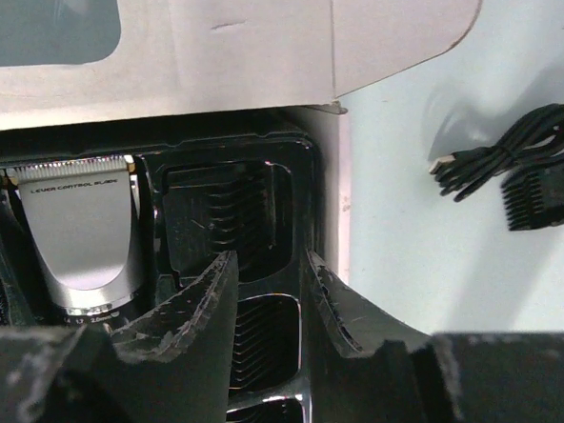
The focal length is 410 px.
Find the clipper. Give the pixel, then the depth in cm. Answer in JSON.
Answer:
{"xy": [84, 244], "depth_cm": 15.0}

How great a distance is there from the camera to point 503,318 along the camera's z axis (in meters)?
0.332

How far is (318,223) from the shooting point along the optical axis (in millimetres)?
170

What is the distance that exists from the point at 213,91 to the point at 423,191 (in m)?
0.167

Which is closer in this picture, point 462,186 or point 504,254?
point 462,186

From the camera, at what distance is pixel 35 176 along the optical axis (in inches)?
5.61

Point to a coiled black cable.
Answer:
(514, 144)

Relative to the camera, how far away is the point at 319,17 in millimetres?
139

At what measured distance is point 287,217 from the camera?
16.7cm

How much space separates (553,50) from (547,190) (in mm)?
91

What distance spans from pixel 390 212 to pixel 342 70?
0.424 feet

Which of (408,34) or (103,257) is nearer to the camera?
(408,34)

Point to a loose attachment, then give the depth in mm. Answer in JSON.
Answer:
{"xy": [548, 194], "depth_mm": 286}

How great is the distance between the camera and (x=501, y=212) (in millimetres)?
289

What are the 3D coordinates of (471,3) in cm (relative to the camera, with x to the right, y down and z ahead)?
(4.6, -5.0, 10.0)

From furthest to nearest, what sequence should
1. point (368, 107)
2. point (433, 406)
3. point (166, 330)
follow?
1. point (368, 107)
2. point (166, 330)
3. point (433, 406)

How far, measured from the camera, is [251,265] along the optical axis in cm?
17.1

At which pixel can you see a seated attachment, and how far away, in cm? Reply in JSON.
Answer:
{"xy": [220, 206], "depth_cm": 15.9}

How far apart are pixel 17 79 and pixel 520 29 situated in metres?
0.261

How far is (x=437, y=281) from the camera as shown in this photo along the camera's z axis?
289 millimetres

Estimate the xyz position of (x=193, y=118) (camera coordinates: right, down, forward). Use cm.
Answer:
(-3.1, -3.3, 14.4)
